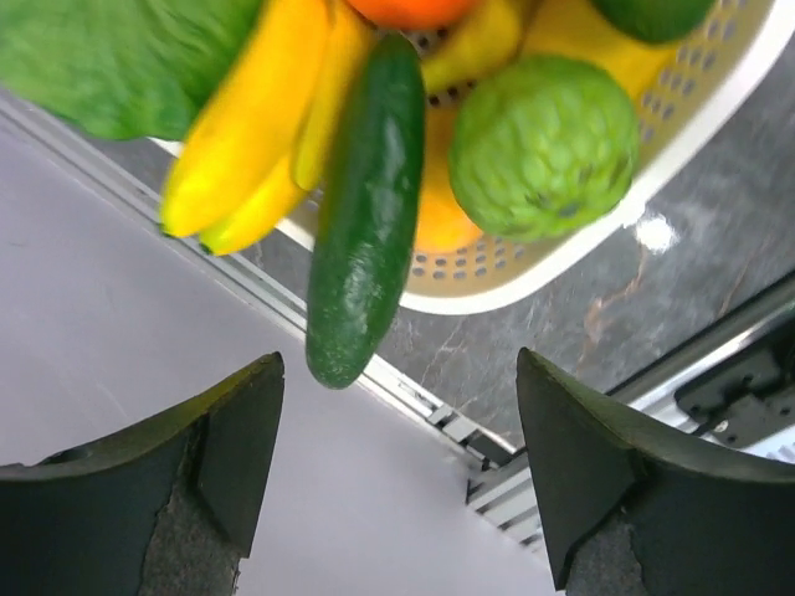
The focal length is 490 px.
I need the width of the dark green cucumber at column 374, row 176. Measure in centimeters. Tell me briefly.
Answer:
Somewhere near 4.5cm.
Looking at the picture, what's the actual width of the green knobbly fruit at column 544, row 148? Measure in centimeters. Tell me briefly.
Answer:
Probably around 7.3cm.
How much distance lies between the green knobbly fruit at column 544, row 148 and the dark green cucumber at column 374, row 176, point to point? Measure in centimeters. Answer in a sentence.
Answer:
My estimate is 7.4cm.
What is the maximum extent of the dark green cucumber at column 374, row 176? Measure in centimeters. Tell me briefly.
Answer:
close to 16.7cm
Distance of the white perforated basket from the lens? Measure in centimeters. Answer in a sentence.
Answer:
Its depth is about 18.8cm.
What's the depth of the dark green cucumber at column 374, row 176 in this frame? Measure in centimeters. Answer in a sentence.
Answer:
It's about 21.1cm away.
